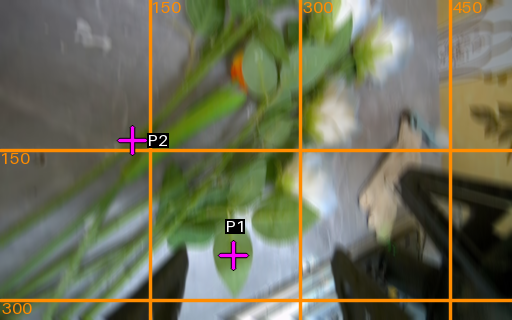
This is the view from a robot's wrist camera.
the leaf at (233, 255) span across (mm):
32
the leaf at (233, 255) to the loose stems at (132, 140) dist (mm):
123
